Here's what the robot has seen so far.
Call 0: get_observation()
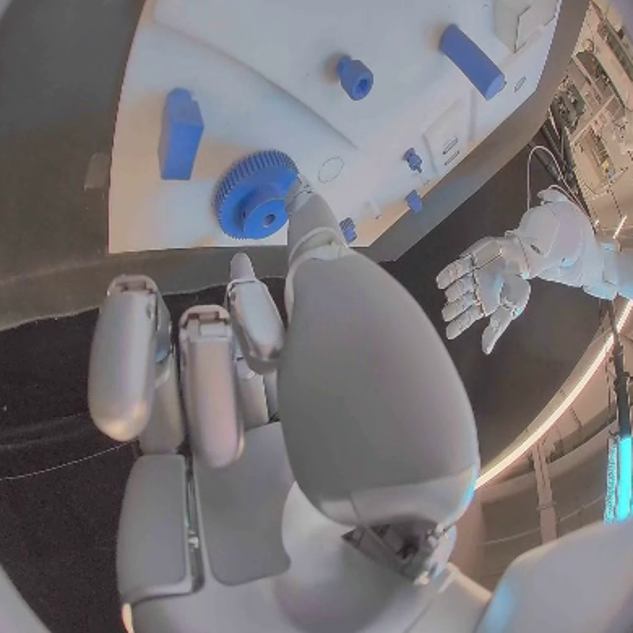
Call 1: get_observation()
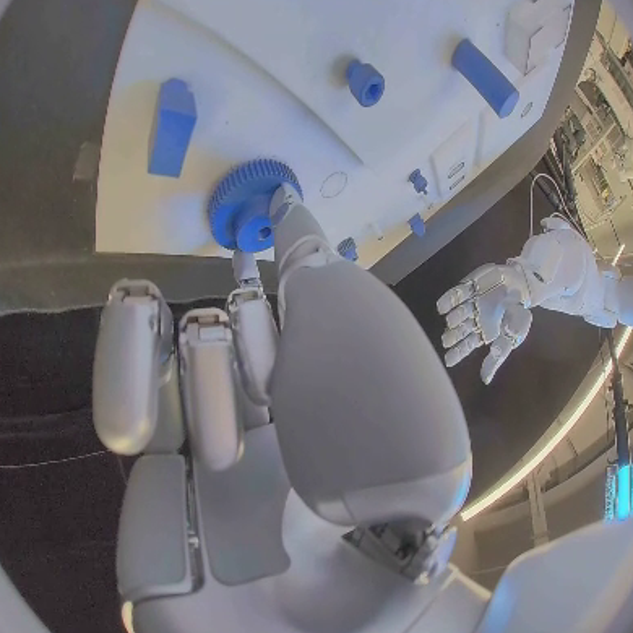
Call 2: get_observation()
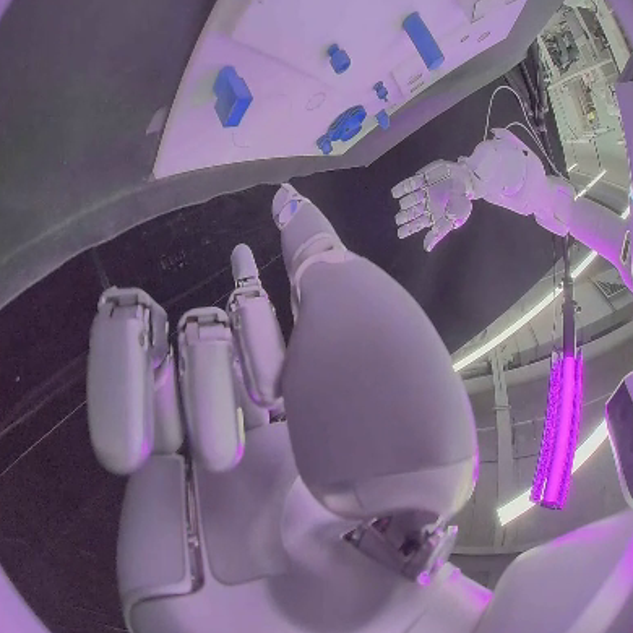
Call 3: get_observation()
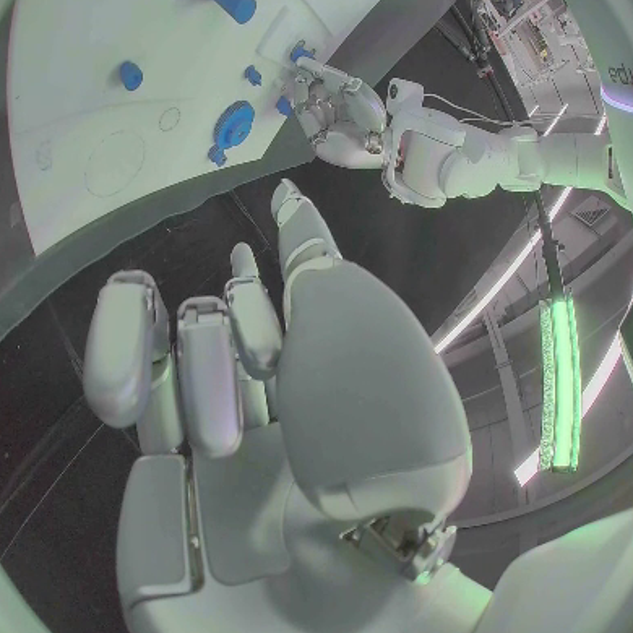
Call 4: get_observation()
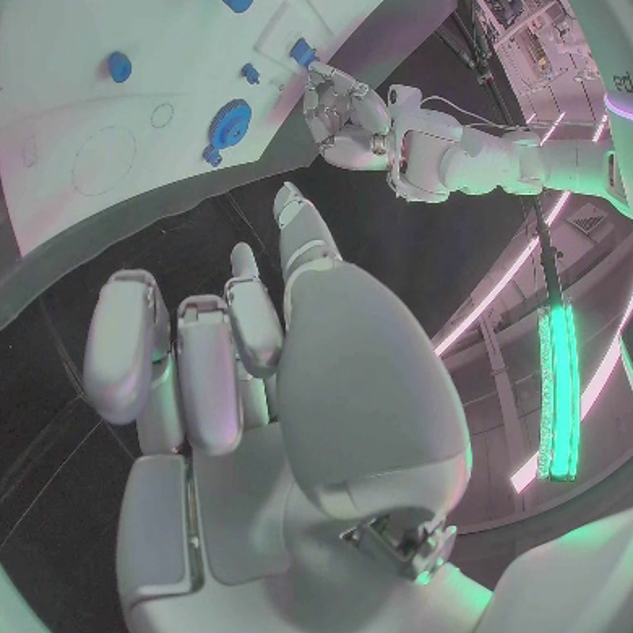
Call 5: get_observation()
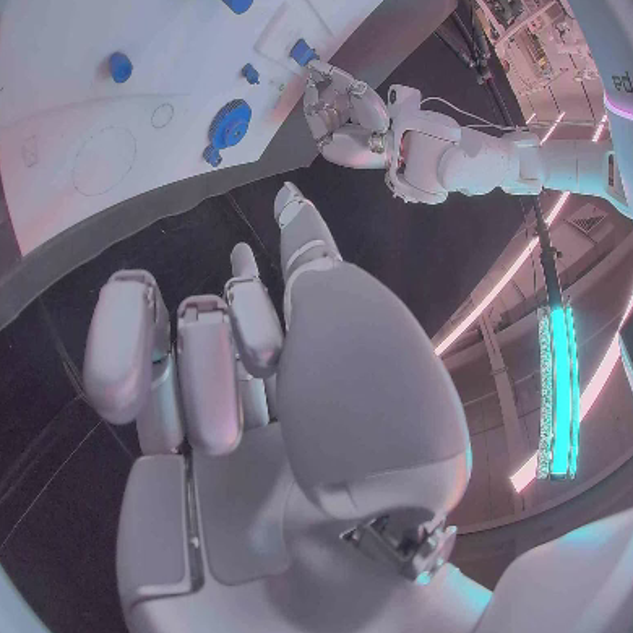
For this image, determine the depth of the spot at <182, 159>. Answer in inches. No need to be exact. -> Approx. 8 in.
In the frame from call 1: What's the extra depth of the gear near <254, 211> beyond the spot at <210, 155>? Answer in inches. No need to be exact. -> Approx. 1 in.
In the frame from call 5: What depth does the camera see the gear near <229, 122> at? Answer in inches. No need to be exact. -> Approx. 8 in.
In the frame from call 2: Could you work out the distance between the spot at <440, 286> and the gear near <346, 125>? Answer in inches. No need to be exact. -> Approx. 44 in.
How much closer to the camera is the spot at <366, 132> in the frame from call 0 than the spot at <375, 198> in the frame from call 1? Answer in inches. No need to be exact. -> 3 in.
